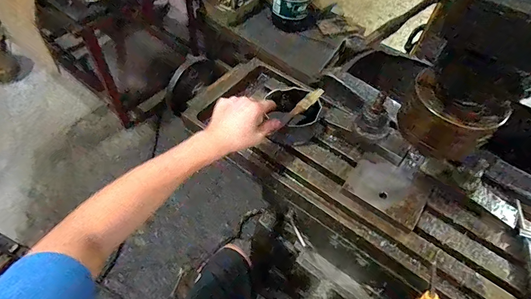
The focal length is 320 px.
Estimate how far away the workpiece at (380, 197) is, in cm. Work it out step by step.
Edge pixels: (349, 171), (423, 211)
Physical span ≈ 14.4 cm
Span in the image = √((423 - 349)² + (211 - 171)²) = 84 px
Depth = focal length × physical span / span in the image = 320 × 14.4 / 84 = 54.9 cm
